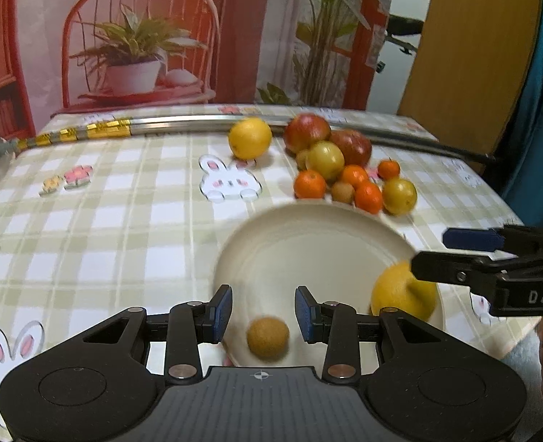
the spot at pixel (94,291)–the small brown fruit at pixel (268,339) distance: 15.0 cm
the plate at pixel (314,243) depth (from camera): 25.4 cm
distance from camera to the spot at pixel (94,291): 18.7 cm
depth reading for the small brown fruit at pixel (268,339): 16.0 cm
